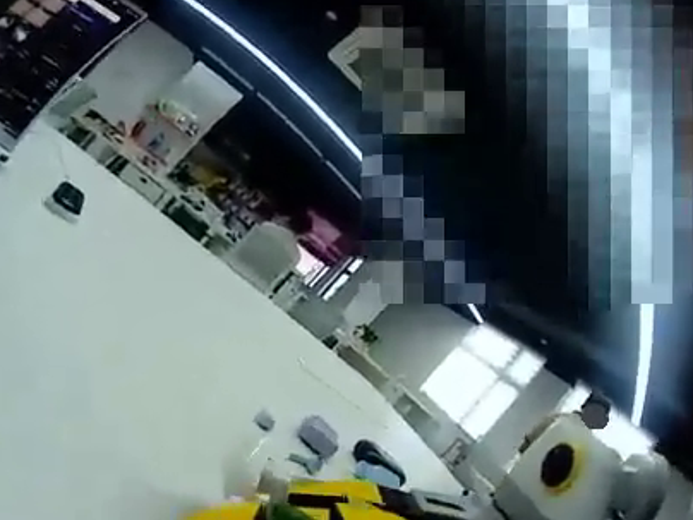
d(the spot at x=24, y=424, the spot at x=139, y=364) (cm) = 13
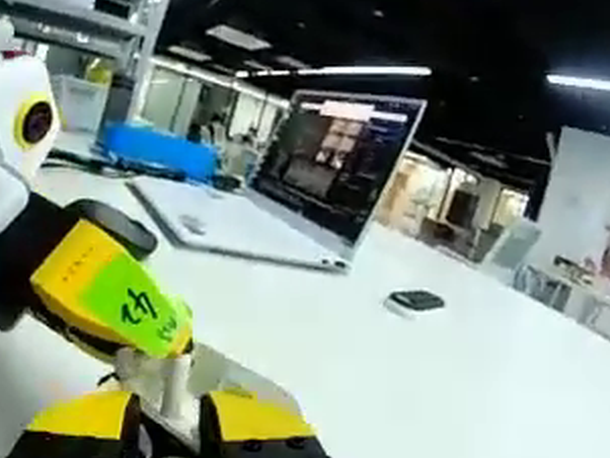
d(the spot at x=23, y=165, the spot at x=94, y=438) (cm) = 15
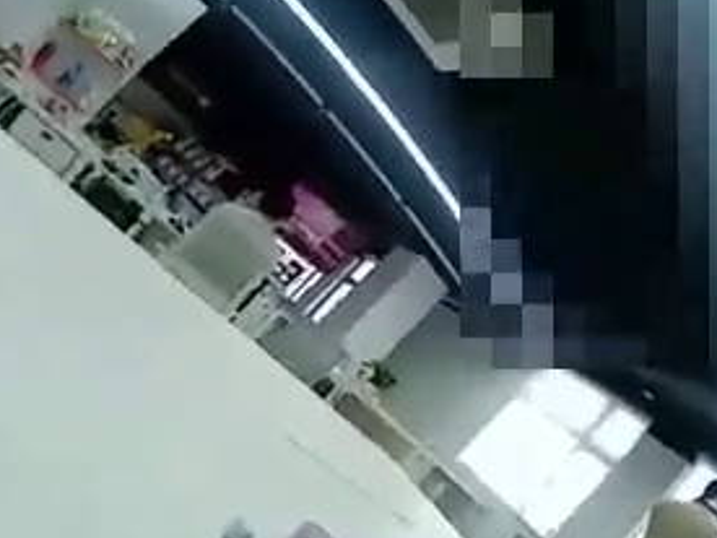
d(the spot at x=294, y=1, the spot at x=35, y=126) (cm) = 199
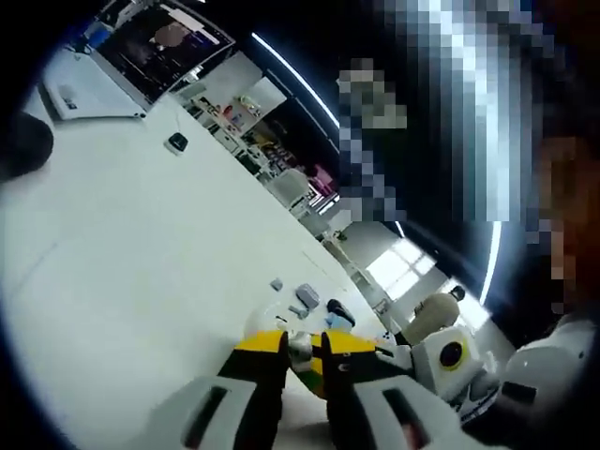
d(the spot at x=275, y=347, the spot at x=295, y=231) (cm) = 80
